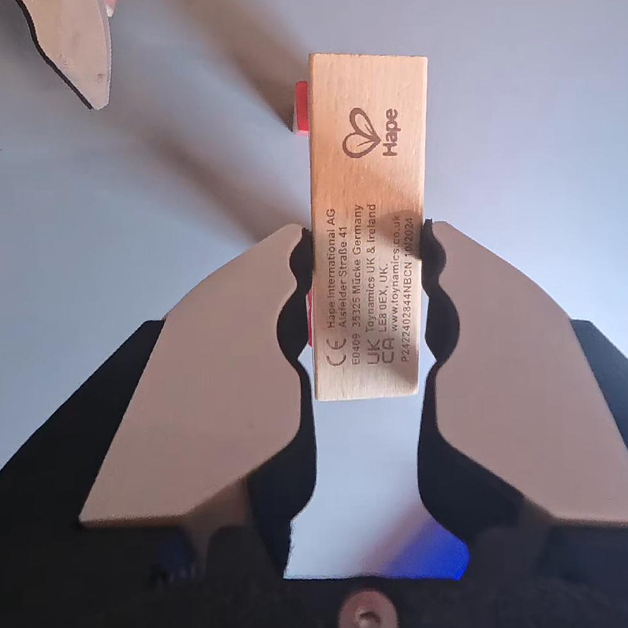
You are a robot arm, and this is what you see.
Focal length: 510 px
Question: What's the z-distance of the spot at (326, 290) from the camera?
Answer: 0.136 m

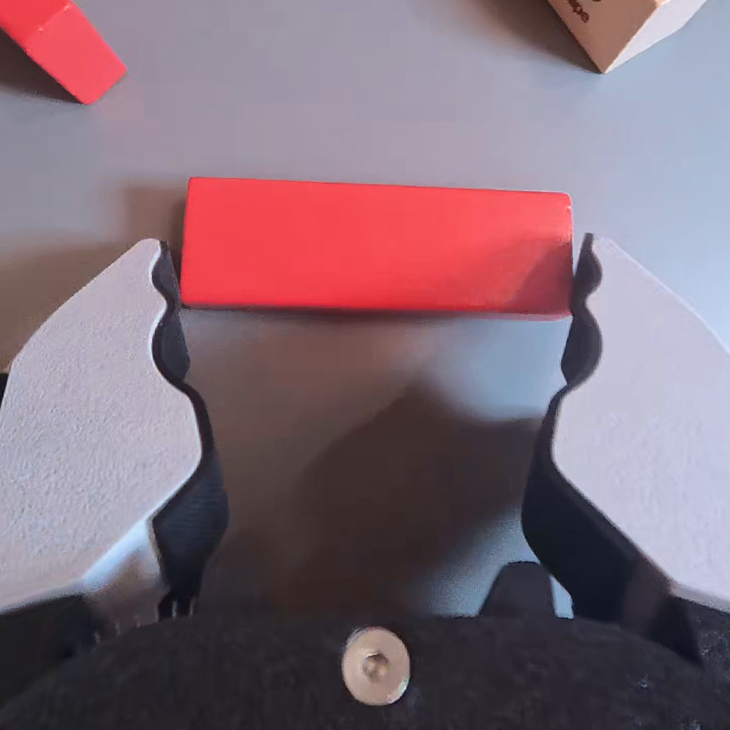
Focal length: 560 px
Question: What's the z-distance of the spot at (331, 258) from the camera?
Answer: 0.128 m

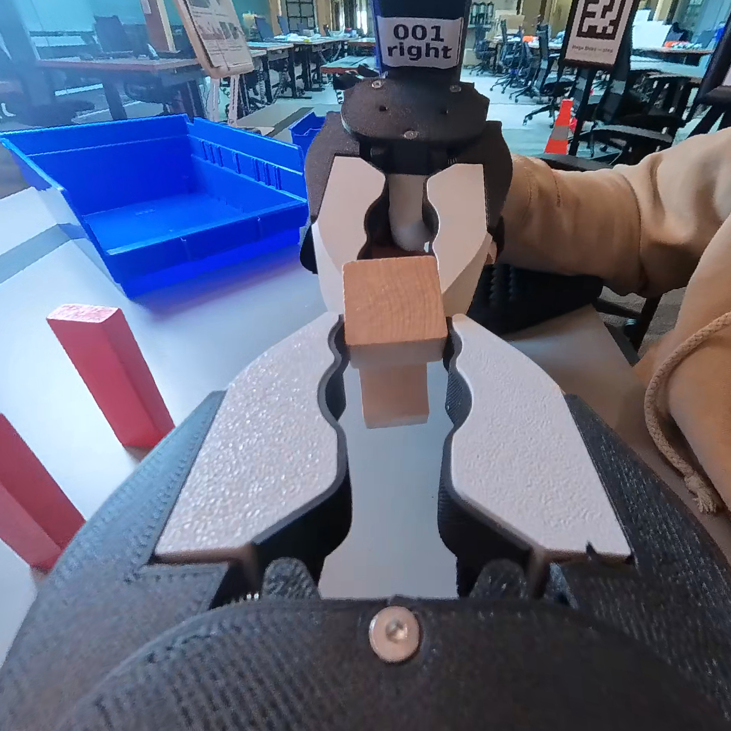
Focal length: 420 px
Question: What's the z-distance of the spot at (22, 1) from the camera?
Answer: 4.435 m

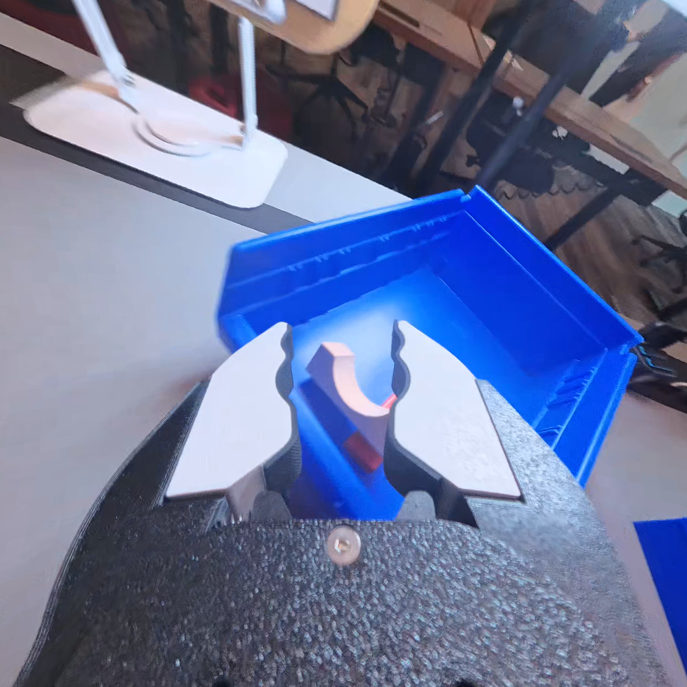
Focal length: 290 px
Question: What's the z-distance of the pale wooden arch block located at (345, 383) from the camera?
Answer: 0.201 m

